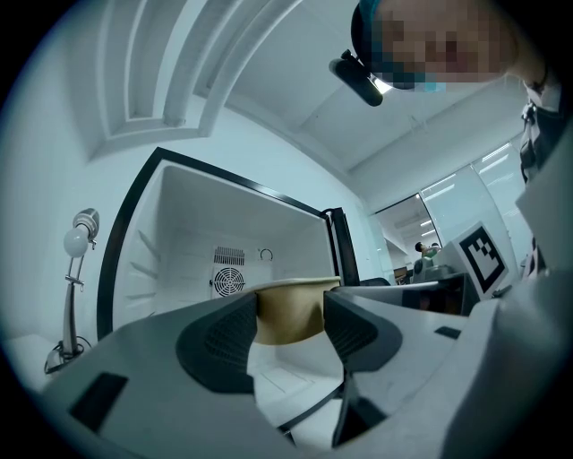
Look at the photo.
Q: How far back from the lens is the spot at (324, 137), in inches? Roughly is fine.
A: 82 inches
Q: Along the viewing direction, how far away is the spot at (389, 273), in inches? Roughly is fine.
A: 68 inches
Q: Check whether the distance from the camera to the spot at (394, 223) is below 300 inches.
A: yes
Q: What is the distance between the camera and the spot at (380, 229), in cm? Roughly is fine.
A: 229 centimetres
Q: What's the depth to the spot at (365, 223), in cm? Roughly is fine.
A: 188 centimetres
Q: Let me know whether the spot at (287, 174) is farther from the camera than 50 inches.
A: no
